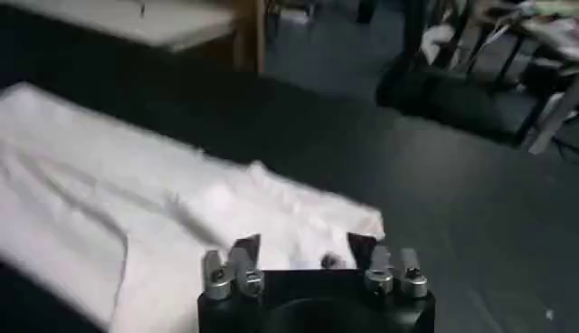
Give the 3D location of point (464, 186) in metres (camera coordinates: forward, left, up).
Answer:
(0.444, -0.262, -0.025)

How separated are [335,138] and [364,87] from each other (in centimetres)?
267.1

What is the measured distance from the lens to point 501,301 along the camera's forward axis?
0.981ft

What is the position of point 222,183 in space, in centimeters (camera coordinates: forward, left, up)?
(36.5, 8.6, -1.6)

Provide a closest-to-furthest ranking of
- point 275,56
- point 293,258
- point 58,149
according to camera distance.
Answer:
1. point 293,258
2. point 58,149
3. point 275,56

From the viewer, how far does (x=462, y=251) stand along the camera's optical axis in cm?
34.6

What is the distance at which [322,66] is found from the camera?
327.7cm

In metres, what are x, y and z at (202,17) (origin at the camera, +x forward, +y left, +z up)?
(1.126, 0.345, 0.587)

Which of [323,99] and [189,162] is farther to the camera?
[323,99]

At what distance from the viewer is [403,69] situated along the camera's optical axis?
5.037 ft

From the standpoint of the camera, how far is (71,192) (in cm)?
33.9

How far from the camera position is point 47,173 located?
0.359 meters

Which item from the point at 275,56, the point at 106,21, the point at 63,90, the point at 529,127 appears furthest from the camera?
the point at 275,56

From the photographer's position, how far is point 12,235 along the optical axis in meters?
0.290

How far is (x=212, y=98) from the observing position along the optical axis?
587mm

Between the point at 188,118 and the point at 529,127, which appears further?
the point at 529,127

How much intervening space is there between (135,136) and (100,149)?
54 millimetres

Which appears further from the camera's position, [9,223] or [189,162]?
[189,162]

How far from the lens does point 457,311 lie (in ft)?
0.939

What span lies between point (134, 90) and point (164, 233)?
39.2 cm

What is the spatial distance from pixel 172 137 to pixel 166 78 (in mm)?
240

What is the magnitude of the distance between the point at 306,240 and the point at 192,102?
383 mm

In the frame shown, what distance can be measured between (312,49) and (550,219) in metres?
3.645
